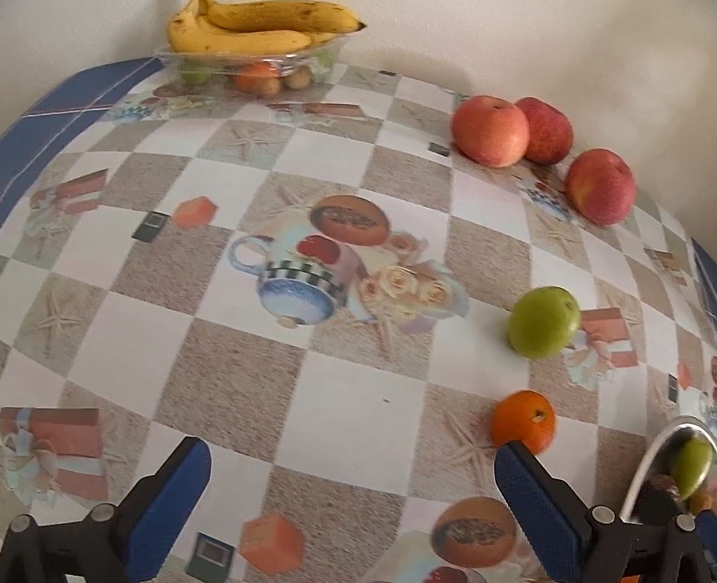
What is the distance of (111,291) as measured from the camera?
173 mm

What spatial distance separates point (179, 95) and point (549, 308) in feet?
1.32

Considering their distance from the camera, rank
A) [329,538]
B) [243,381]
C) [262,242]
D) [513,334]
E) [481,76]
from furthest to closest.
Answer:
[481,76] > [262,242] > [513,334] > [243,381] > [329,538]

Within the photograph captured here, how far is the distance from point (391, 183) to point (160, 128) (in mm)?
221

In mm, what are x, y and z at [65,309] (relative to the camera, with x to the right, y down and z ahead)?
(-187, 4, 160)

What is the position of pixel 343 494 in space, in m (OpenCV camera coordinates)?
(-0.007, 0.094, 0.140)

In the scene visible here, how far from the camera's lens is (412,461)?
15.4cm

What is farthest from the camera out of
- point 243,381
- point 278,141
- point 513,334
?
point 278,141

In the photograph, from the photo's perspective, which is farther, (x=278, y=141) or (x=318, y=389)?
(x=278, y=141)

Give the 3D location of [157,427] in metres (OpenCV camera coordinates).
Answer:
(-0.101, 0.065, 0.140)

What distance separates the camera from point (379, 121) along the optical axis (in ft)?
0.99

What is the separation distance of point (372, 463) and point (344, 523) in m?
0.03

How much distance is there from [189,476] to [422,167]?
260 millimetres

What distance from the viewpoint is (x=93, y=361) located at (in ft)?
0.49

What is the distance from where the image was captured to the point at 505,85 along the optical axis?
351 mm

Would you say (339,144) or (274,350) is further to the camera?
(339,144)

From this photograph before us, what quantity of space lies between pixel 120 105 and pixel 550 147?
474 millimetres

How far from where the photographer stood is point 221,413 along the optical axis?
15.0cm

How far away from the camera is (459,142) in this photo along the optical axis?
0.28 metres

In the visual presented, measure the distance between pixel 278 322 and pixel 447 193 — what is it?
0.526ft

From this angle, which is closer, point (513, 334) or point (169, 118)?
point (513, 334)

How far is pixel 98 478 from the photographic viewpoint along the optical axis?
0.12 metres

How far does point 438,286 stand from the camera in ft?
0.69
